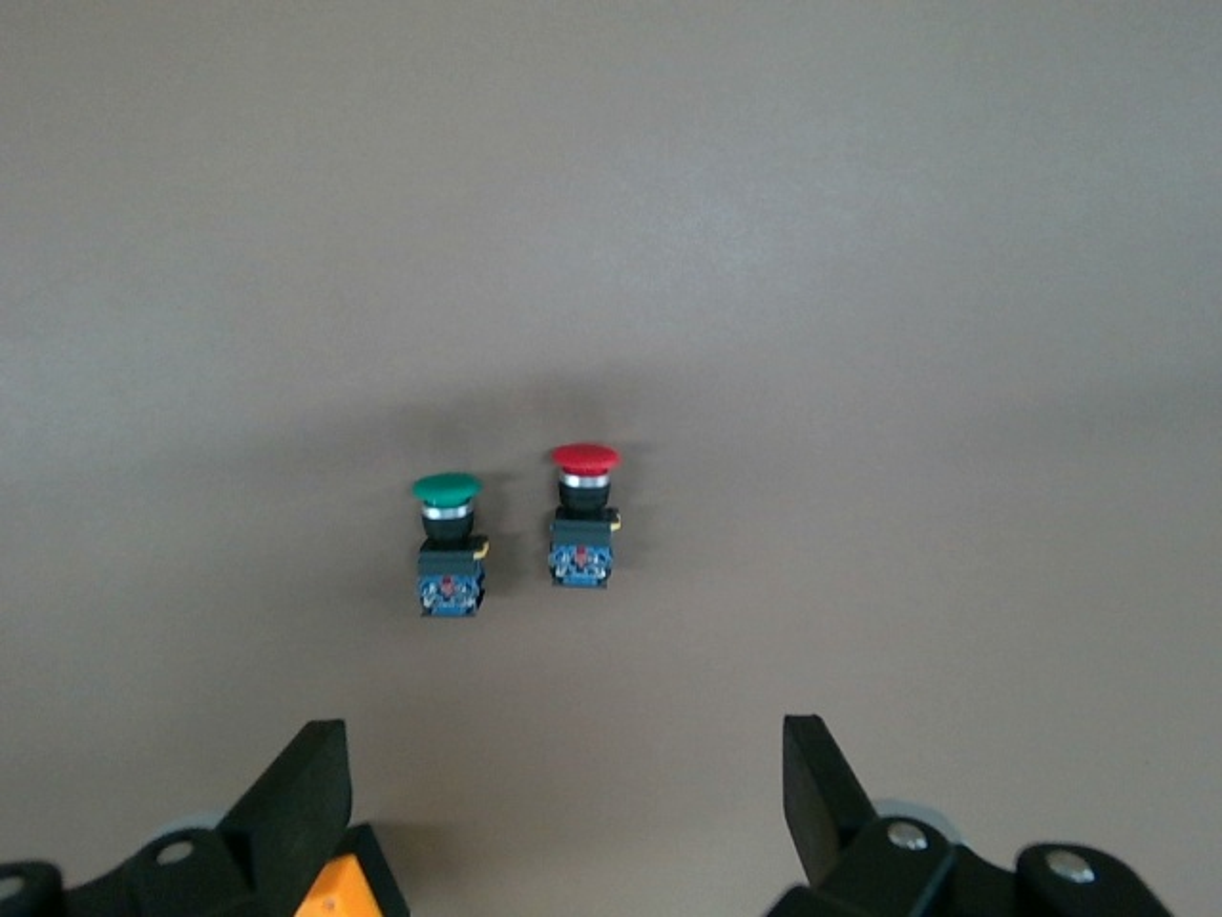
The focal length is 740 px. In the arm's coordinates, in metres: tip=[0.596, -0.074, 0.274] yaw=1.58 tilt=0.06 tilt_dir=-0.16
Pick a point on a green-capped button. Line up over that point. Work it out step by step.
Green-capped button: at (447, 491)
Spot straight below the gripper: (595, 489)
Error right in the image ≈ -0.083 m
Error up in the image ≈ 0.000 m
Image right, in the arm's axes = (cos(yaw), sin(yaw)) = (cos(1.58), sin(1.58)) = (-0.009, 1.000)
Image up, in the arm's axes = (-sin(yaw), cos(yaw)) = (-1.000, -0.009)
Move = error right × image right + error up × image up = -0.083 × (-0.009, 1.000) + 0.000 × (-1.000, -0.009) = (0.001, -0.083) m
New position = tip + move = (0.596, -0.074) + (0.001, -0.083) = (0.597, -0.157) m
Distance to move = √(0.001² + (-0.083)²) = 0.083 m
Lined up to begin with (within 0.02 m)? 0.083 ≥ 0.02, so no
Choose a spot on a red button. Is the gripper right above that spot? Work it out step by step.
Red button: at (587, 459)
Spot straight below the gripper: (595, 489)
Error right in the image ≈ -0.005 m
Error up in the image ≈ 0.017 m
Image right, in the arm's axes = (cos(yaw), sin(yaw)) = (cos(1.58), sin(1.58)) = (-0.009, 1.000)
Image up, in the arm's axes = (-sin(yaw), cos(yaw)) = (-1.000, -0.009)
Move = error right × image right + error up × image up = -0.005 × (-0.009, 1.000) + 0.017 × (-1.000, -0.009) = (-0.017, -0.005) m
New position = tip + move = (0.596, -0.074) + (-0.017, -0.005) = (0.579, -0.079) m
Distance to move = √((-0.017)² + (-0.005)²) = 0.018 m
Lined up (within 0.02 m)? 0.018 < 0.02, so yes
